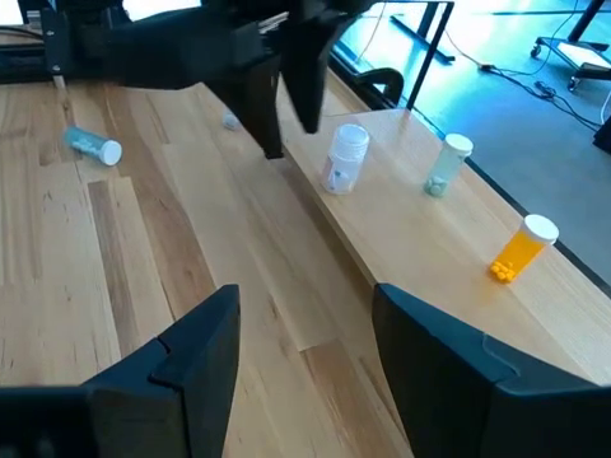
The axial distance from the jaws to the orange bottle near (522, 249) is 20.7cm.
The lateral offset of the teal-green bottle near (446, 166) from the gripper fingertips is 15.7cm to the right.
With the gripper as reference, the orange bottle near (522, 249) sits to the right.
In the gripper's forward direction, the gap from the tips to the teal-green bottle near (446, 166) measures 30.4cm.
The axial distance from the jaws to the whitish bottle near (344, 160) is 28.4cm.
